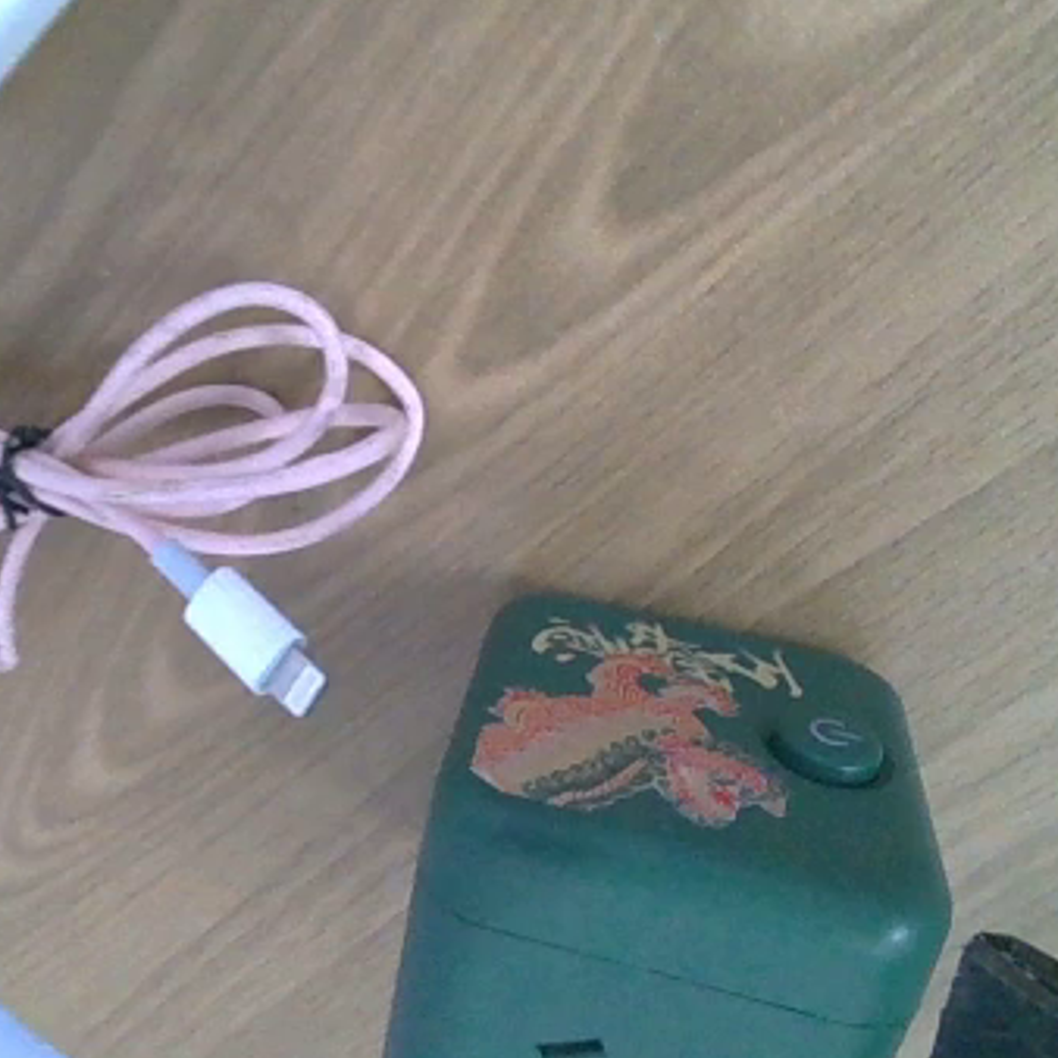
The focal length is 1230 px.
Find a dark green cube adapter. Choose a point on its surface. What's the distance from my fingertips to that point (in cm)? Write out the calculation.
Where the fingertips would meet: at (358, 1020), depth ~ 9.5 cm
Dark green cube adapter: at (683, 903), depth ~ 12.9 cm
Forward = object depth - fingertip depth = 12.9 - 9.5 = 3.4 cm
Right of the fingertips ~ 3.5 cm
Down from the fingertips ~ 0.0 cm
Straight-line distance = sqrt(forward**2 + right**2 + down**2) = sqrt(3.4**2 + 3.5**2 + 0.0**2) = 4.9 cm
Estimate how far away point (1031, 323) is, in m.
0.148
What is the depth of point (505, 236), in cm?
16.0
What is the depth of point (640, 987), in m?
0.134
